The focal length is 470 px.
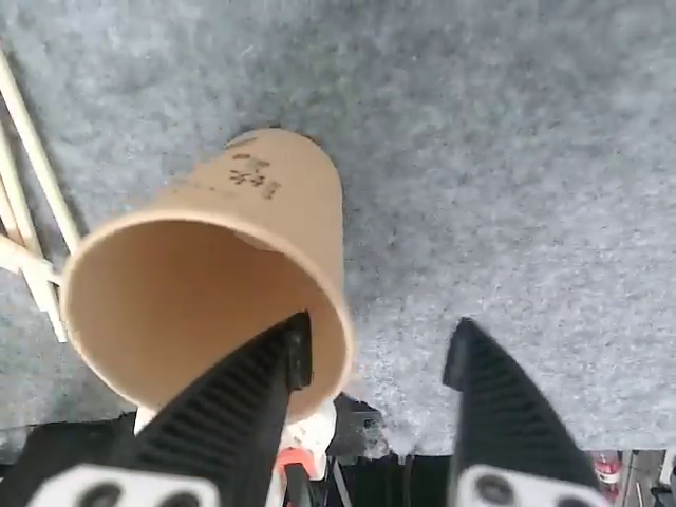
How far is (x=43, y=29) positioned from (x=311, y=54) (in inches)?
3.81

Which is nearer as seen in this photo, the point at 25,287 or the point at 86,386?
the point at 25,287

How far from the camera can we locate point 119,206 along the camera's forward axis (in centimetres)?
20.3

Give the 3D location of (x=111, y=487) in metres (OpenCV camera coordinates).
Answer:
(-0.036, 0.036, 0.073)

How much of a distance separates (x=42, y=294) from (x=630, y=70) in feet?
0.852

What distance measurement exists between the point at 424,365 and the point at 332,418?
0.056 metres

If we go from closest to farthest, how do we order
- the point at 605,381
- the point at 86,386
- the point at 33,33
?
the point at 33,33, the point at 605,381, the point at 86,386

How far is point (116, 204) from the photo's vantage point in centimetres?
20.3

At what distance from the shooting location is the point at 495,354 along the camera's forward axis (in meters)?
0.109

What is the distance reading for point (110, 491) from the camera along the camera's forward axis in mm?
73

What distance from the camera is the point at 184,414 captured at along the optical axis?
0.091 m

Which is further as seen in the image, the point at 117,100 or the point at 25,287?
the point at 25,287

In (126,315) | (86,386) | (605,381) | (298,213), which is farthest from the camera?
(86,386)

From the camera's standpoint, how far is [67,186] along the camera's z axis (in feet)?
0.658

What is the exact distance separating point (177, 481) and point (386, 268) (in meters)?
0.141

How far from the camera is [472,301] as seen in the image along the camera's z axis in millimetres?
212

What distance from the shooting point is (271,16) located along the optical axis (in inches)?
6.26

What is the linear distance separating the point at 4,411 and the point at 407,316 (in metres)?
0.251

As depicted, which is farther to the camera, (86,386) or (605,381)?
(86,386)

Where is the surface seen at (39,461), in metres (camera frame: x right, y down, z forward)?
(-0.175, 0.118, 0.270)

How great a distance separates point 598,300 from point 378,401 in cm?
11.7

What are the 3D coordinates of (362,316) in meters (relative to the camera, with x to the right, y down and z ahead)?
(0.007, 0.029, 0.222)

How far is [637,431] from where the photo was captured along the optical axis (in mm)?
243
